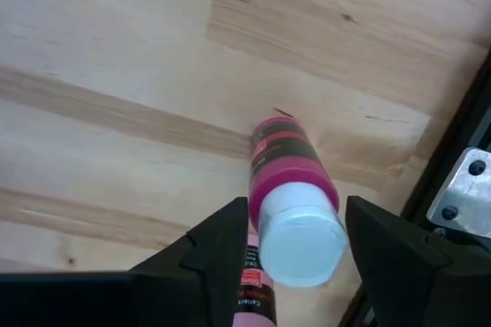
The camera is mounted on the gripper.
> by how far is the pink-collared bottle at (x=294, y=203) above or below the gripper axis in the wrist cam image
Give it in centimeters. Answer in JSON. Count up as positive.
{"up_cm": 1.3}
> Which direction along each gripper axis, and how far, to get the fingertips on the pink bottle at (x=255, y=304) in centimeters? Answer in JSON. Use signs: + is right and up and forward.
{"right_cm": -2.1, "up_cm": -6.5, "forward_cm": 1.8}
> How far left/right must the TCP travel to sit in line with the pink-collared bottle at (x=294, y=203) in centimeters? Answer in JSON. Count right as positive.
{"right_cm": -0.5}
